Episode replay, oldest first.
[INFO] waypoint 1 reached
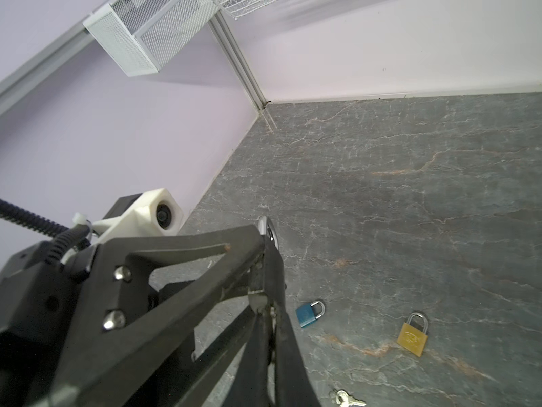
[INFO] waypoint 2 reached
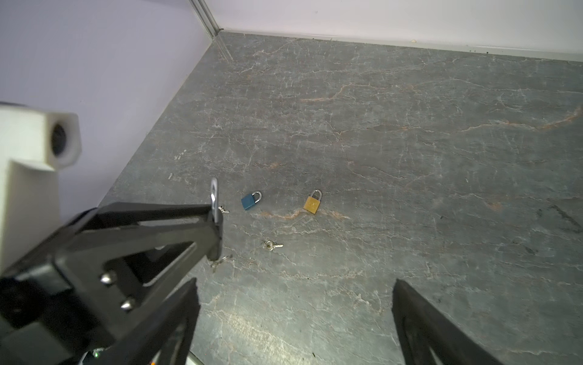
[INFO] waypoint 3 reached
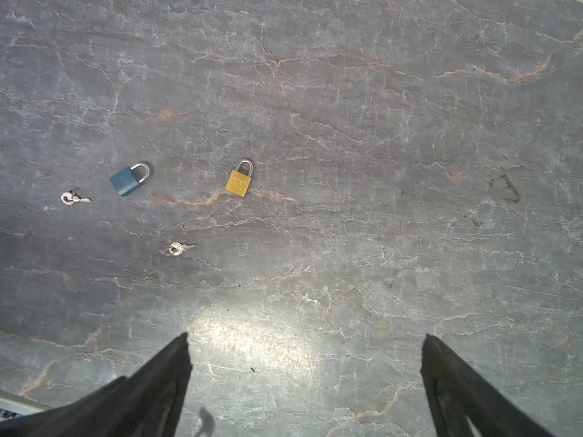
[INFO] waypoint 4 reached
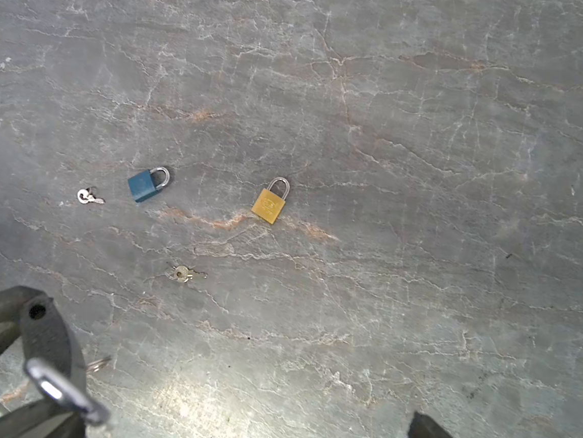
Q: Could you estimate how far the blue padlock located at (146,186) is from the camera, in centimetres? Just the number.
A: 33.2
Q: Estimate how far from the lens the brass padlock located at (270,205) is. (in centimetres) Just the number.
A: 32.4
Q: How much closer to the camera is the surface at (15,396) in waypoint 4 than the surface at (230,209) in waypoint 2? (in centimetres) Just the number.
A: 12.7
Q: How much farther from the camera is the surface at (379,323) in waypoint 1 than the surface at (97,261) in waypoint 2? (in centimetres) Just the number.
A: 18.1
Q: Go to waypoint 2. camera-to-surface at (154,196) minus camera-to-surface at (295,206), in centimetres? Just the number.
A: 9.8
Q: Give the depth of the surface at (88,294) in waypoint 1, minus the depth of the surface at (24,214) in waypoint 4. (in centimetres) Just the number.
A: -24.4
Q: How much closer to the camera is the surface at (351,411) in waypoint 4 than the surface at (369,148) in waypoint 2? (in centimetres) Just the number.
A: 10.8
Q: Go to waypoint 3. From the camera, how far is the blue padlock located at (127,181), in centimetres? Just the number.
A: 29.9
